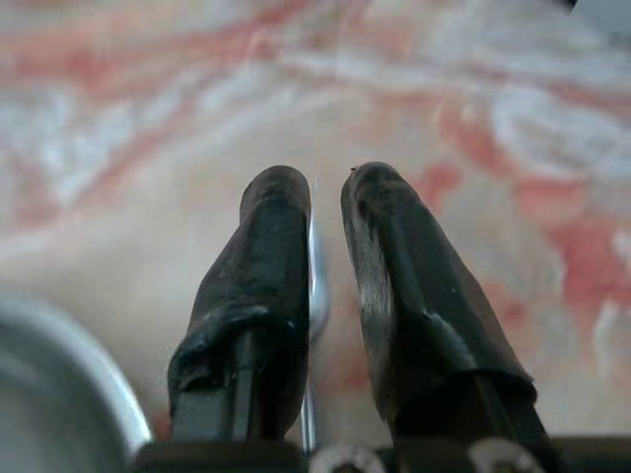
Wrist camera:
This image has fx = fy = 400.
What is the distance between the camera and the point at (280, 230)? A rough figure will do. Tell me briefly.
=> It's 7 cm away.
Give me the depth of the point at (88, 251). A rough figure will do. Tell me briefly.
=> The point at (88, 251) sits about 17 cm away.
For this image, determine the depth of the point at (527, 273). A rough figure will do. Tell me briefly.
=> I'd say 17 cm.
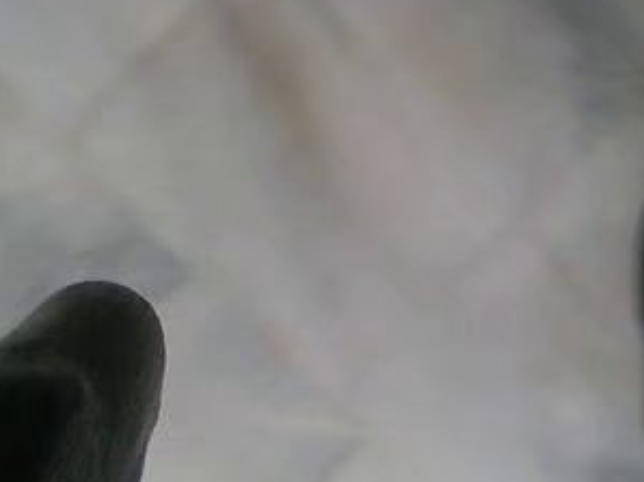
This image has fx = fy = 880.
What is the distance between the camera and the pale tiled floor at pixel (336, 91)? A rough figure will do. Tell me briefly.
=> It's 61 cm away.
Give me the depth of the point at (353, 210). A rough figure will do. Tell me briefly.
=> The point at (353, 210) sits about 62 cm away.
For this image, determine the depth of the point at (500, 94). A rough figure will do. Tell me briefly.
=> I'd say 60 cm.
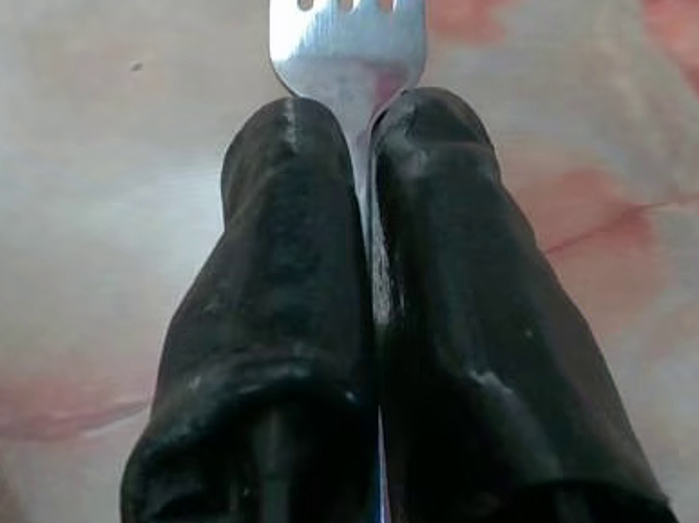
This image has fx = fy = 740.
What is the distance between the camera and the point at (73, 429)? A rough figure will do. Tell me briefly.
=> It's 11 cm away.
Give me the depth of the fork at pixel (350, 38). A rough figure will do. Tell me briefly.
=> The fork at pixel (350, 38) sits about 13 cm away.
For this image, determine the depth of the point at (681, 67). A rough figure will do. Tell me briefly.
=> I'd say 17 cm.
